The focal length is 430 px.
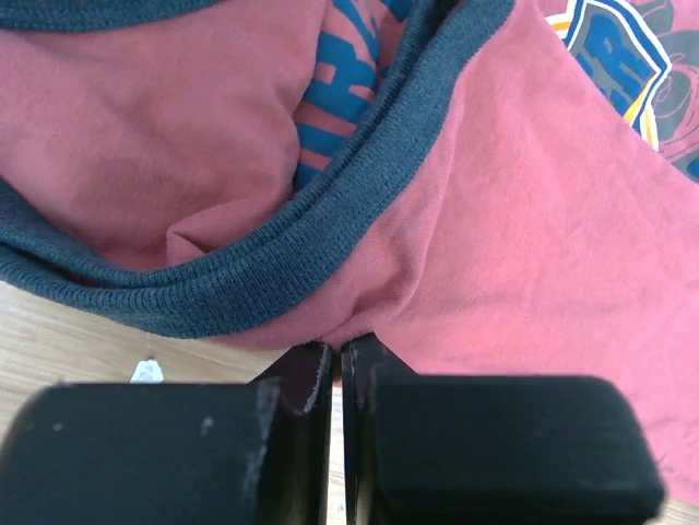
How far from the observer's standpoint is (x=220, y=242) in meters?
0.115

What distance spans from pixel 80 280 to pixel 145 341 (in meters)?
0.033

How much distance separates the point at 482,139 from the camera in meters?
0.148

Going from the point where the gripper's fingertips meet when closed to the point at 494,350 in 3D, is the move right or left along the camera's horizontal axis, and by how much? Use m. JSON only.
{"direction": "right", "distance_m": 0.060}

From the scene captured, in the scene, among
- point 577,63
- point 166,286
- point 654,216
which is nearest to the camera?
point 166,286

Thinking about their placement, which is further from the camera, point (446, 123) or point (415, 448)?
point (446, 123)

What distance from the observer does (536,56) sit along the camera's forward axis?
0.492 feet

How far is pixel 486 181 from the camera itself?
152 mm

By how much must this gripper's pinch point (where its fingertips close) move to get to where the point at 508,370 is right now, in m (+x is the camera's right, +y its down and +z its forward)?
(0.067, 0.024, 0.024)

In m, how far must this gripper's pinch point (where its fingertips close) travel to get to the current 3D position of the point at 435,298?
0.034

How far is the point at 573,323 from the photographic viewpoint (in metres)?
0.181

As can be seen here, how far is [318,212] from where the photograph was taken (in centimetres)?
11.0

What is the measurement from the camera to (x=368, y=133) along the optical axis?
0.385ft

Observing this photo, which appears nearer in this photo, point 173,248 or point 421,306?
point 173,248

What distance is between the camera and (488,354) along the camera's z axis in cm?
16.8

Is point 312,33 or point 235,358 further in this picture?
point 235,358

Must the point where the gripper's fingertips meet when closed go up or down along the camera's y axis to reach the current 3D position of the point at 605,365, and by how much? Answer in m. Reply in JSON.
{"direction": "down", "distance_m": 0.028}

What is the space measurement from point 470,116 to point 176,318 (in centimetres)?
11.2

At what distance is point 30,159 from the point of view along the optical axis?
0.345 ft

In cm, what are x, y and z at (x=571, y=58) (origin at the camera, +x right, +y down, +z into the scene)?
(8.1, -7.6, 15.6)

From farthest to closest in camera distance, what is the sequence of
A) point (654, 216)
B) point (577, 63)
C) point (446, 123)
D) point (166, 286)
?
point (654, 216)
point (577, 63)
point (446, 123)
point (166, 286)

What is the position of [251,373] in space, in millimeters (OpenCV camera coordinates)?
(-33, 37, 145)

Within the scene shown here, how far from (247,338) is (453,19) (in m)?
0.107

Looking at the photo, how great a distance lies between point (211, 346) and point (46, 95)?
0.082 metres

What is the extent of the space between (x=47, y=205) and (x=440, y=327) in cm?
12.5

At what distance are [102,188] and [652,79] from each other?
215 mm

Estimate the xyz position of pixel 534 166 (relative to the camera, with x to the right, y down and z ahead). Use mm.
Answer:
(68, -36, 158)
